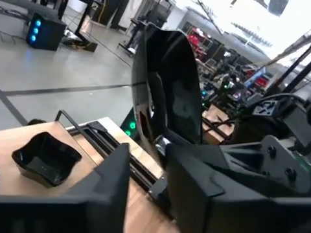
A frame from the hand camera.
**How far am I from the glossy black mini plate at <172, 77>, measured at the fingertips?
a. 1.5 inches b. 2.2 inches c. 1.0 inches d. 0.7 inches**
b

